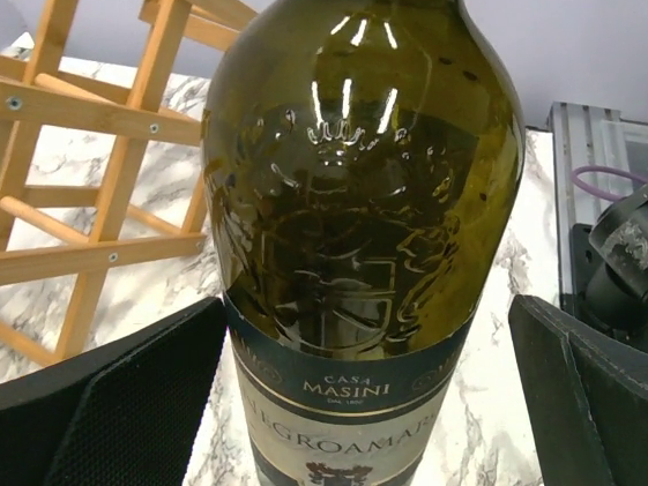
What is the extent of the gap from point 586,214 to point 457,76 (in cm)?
50.8

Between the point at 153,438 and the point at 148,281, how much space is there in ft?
1.331

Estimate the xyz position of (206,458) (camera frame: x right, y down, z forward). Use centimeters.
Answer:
(-8.8, 16.4, 39.4)

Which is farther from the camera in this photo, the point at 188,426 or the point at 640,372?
the point at 188,426

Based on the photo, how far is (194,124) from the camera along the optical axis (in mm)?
426

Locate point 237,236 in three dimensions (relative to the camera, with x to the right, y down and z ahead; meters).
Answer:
(-0.017, -0.001, 0.105)

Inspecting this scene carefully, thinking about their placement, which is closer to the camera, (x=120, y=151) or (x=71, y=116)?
(x=71, y=116)

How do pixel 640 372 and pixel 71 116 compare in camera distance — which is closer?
pixel 640 372

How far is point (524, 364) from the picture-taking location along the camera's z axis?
0.132m

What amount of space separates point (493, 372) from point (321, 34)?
396 mm

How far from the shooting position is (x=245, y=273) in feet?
0.361

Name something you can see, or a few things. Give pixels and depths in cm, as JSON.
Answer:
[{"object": "bottle", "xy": [359, 227], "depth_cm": 9.1}]

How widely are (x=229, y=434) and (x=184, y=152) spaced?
332 mm

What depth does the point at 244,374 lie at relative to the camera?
14.5 centimetres

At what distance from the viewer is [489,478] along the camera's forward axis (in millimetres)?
370

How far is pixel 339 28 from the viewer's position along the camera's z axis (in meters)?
0.084

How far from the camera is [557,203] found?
537 millimetres

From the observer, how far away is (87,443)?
0.287 feet
